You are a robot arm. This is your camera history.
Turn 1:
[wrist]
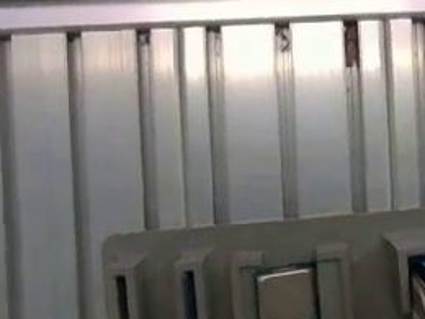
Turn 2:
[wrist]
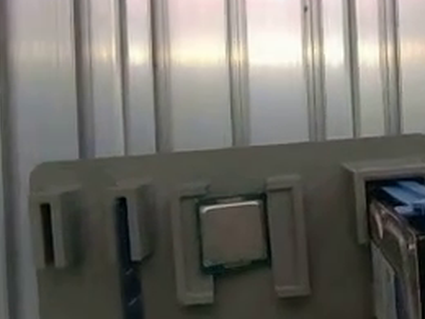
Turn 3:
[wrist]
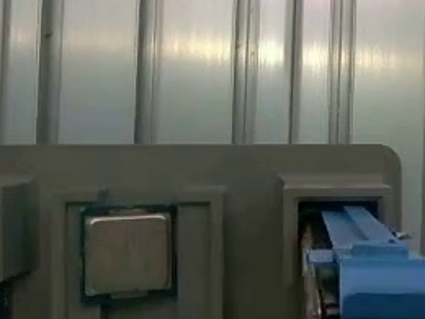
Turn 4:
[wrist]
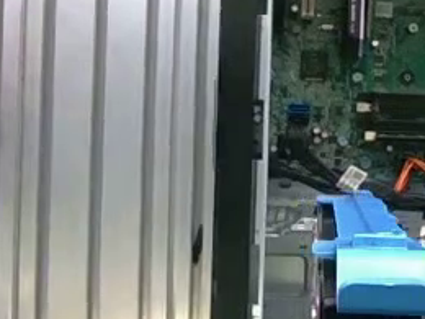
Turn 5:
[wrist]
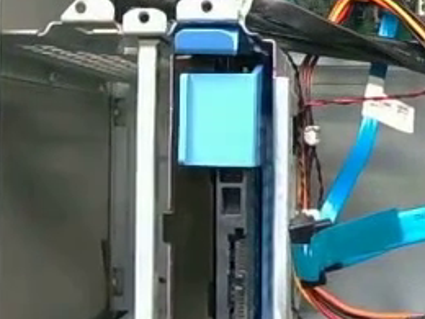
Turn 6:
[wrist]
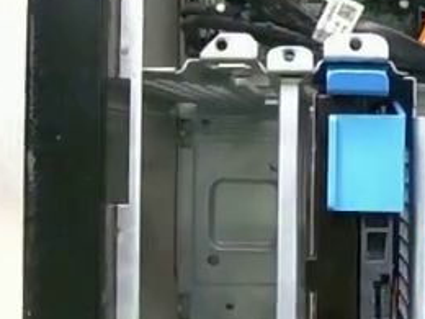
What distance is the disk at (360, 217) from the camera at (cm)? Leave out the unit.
17.6

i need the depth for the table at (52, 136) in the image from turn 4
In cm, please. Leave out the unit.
53.3

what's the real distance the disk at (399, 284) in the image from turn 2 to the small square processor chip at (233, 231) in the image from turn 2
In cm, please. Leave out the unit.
12.9

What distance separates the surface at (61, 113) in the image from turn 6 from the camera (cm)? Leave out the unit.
16.6

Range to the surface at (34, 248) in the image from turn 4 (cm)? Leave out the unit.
53.7

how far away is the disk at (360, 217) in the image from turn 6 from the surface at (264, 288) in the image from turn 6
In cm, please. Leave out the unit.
16.3

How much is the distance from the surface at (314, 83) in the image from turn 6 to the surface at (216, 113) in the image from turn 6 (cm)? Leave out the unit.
15.3

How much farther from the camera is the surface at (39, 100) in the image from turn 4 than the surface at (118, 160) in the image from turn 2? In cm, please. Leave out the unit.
19.0

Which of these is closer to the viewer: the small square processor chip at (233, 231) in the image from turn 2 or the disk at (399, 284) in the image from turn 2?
disk

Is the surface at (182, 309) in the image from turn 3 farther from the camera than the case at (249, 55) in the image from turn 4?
no

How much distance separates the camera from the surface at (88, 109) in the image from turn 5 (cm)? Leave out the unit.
32.0

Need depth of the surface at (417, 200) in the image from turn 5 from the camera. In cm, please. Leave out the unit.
32.7

